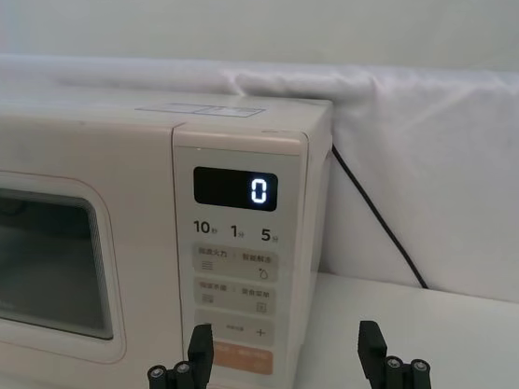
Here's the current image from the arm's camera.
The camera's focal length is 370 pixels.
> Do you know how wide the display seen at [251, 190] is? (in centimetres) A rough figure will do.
2 cm
